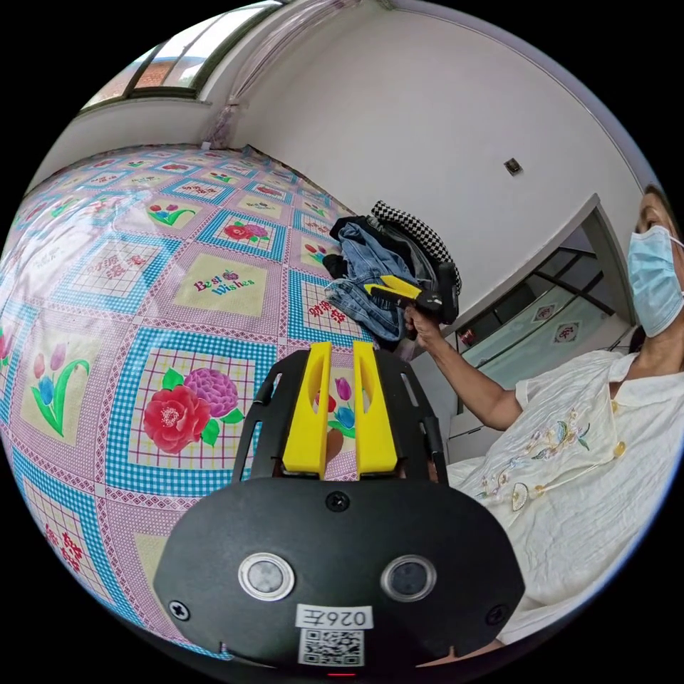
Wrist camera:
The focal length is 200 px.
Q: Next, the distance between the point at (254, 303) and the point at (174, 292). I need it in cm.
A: 17.2 cm
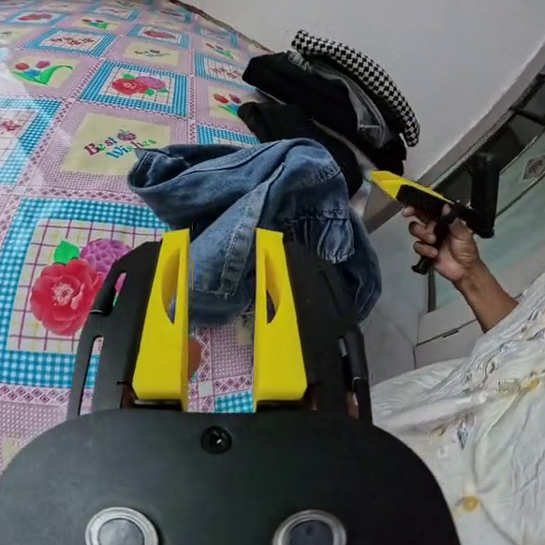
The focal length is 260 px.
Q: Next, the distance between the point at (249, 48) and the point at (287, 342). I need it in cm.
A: 159.6 cm
